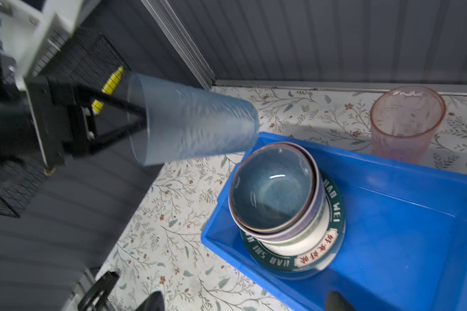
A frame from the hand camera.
Which image half, right or left, should the arm drop a lid in so it is on the other side from the part of the plastic bin at pixel column 411, row 269?
left
From the camera's perspective, should a hand pushing the pink tumbler sideways toward the gripper start on its left or right side?
right
